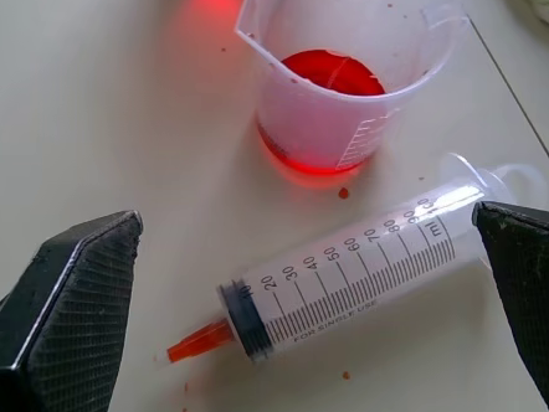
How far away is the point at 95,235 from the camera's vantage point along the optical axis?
0.079 meters

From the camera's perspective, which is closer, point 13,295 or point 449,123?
point 13,295

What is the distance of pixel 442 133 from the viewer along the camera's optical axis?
25.8 centimetres

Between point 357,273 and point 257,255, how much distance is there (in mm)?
52

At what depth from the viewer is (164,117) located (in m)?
0.255

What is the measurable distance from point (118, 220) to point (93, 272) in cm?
1.8

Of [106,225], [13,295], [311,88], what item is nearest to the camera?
[13,295]

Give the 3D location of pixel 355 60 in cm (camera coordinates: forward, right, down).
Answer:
(23.8, 3.9, -7.1)

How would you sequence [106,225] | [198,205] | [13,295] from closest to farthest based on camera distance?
1. [13,295]
2. [106,225]
3. [198,205]

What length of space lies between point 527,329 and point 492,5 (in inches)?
10.14

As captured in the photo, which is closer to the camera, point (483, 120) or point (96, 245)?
point (96, 245)

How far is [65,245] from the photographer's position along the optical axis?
0.074 m

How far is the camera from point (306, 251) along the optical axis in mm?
211

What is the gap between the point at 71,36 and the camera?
0.266 metres

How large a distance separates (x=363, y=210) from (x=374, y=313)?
0.050 metres

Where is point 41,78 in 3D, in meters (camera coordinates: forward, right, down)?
(0.258, -0.125, -0.068)

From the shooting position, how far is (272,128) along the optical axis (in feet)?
0.746

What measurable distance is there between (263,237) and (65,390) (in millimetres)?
175

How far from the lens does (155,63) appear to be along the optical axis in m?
0.264

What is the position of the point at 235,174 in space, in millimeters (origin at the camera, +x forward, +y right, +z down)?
(247, -20, -16)

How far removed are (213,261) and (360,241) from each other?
0.070 metres

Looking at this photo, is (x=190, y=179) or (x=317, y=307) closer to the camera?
(x=317, y=307)

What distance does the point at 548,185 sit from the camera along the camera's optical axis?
0.829 ft
